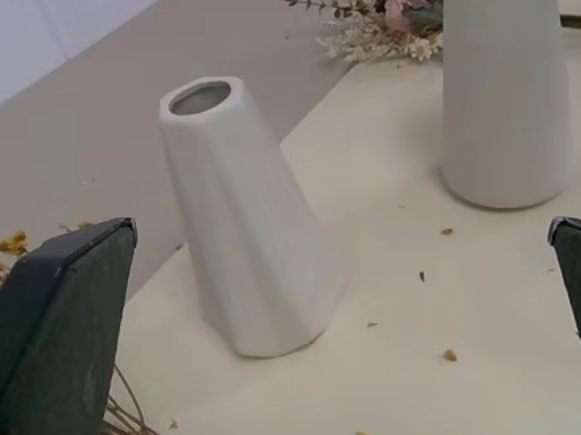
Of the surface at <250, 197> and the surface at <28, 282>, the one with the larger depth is the surface at <250, 197>.
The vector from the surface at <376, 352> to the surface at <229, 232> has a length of 10 centimeters.
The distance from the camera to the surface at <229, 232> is 29 centimeters.
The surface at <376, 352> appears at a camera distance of 33 centimeters.
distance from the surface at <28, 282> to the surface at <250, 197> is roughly 22 centimeters
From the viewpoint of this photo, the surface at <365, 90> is 55 centimeters away.
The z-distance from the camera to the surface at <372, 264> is 38 centimeters.
